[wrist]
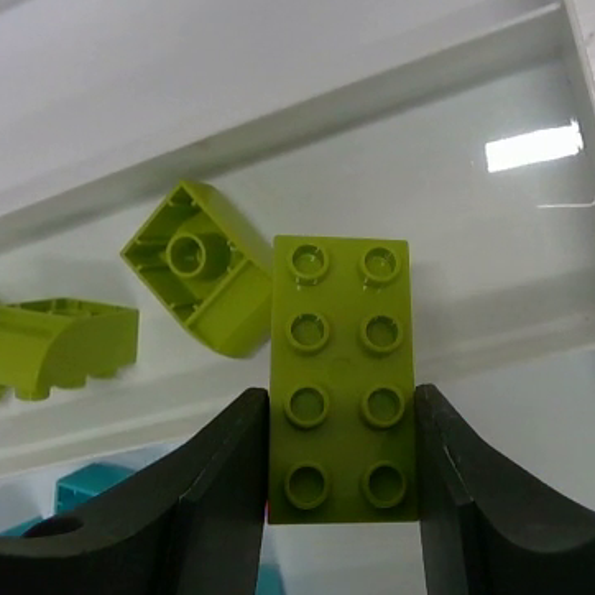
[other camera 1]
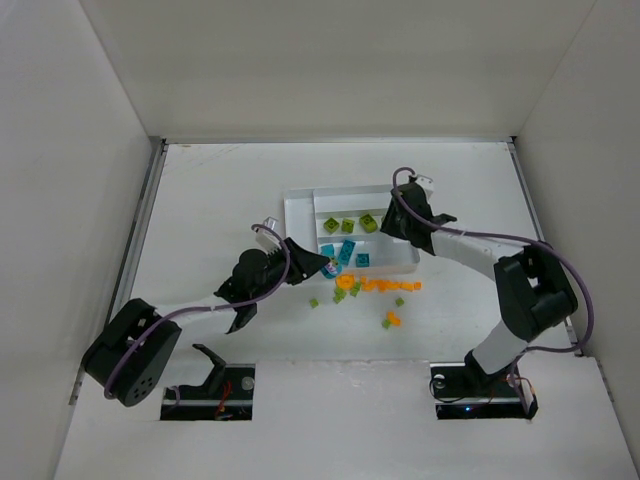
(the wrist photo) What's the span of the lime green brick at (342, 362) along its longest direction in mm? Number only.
62

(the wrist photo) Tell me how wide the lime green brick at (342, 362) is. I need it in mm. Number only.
31

